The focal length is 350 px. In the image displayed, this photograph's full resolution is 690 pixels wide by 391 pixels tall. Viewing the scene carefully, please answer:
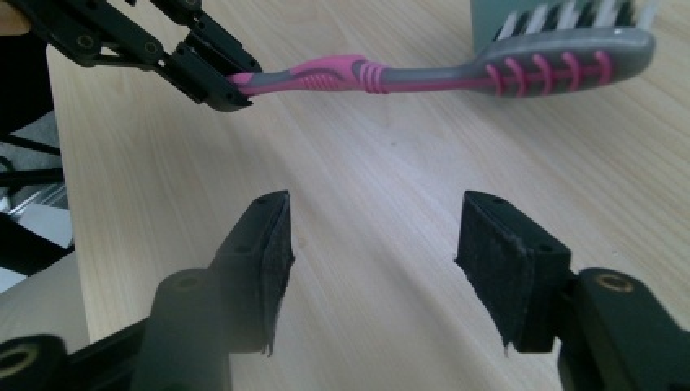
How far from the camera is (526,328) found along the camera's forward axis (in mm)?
75

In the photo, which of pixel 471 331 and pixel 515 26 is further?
pixel 471 331

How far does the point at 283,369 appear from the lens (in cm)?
18.7

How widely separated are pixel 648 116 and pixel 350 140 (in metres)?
0.169

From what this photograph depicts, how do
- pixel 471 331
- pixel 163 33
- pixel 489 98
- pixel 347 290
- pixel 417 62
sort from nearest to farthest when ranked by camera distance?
1. pixel 471 331
2. pixel 347 290
3. pixel 489 98
4. pixel 417 62
5. pixel 163 33

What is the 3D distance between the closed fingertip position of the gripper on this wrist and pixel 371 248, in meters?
0.093

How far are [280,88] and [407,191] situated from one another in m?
0.100

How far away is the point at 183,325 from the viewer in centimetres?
5.9

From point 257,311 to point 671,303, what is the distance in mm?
184

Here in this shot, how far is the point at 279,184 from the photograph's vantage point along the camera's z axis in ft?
0.781

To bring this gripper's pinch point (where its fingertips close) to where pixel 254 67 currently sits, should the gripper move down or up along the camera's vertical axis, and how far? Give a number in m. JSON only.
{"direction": "up", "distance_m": 0.071}

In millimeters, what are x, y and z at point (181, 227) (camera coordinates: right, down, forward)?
(-113, 21, 245)

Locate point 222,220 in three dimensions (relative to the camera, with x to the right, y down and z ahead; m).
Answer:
(-0.082, 0.016, 0.238)

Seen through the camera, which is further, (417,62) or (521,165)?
(417,62)

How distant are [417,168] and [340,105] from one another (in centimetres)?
7.7

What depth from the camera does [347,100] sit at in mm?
252

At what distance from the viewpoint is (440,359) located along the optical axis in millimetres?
170

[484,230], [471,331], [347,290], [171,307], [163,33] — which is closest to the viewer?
[171,307]

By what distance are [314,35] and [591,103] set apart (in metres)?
0.205

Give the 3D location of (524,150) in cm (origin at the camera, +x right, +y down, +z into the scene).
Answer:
(10.4, -2.6, 20.2)

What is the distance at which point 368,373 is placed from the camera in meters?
0.176

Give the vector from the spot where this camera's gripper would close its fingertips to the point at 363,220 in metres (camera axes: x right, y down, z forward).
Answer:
(0.003, 0.006, 0.098)

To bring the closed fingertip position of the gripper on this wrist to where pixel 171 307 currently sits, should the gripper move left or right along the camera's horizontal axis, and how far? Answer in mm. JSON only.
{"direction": "left", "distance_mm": 40}

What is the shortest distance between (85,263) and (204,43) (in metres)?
0.195

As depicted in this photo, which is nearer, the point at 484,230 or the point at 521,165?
the point at 484,230

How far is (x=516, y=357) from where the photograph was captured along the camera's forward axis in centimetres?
16.2

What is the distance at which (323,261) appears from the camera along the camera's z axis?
207 mm
